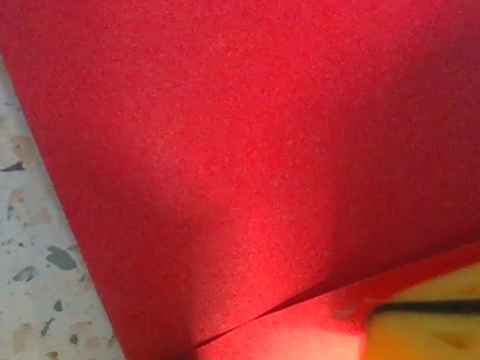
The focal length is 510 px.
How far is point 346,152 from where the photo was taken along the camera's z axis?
9.0cm

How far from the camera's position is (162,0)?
0.236 ft

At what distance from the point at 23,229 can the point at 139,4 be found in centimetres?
3.7

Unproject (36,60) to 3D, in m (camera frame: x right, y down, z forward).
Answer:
(-0.028, -0.016, 0.067)

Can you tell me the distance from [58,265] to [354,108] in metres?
0.055

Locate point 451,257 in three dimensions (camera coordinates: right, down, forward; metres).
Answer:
(0.041, 0.015, 0.105)

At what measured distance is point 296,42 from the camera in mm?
81

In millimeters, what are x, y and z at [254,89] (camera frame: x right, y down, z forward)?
(2, -14, 81)

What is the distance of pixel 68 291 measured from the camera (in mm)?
78

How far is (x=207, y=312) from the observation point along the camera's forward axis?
88 mm

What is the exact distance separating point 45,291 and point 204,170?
1.24 inches

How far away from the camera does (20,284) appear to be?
75 mm

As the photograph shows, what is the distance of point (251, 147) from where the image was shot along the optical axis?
0.273 feet

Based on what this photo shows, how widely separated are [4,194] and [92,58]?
2.3 cm

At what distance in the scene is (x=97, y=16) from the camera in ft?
0.226

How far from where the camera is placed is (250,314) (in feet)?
0.301

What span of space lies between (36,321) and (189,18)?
5.2cm
